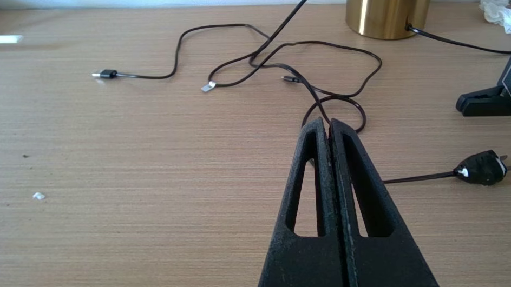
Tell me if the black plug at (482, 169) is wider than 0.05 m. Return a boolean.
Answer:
False
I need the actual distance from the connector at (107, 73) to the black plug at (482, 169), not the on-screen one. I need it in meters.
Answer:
0.466 m
